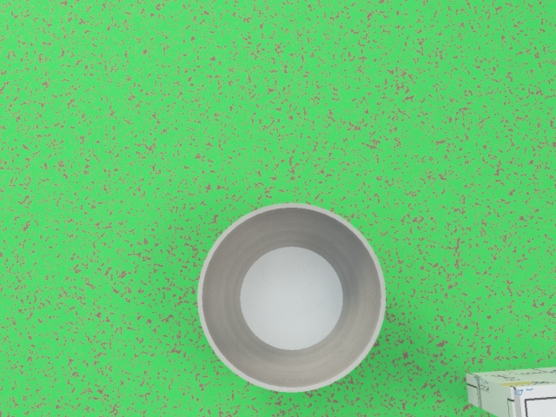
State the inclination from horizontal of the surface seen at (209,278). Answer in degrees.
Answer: 75 deg
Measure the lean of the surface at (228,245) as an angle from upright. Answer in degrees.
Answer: 18 deg
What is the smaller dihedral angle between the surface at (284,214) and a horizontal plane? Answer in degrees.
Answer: 74 deg
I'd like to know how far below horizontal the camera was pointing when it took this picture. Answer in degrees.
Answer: 83 deg
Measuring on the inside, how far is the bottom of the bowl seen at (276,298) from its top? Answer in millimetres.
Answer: 33 mm
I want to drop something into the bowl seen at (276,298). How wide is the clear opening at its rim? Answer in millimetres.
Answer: 85 mm
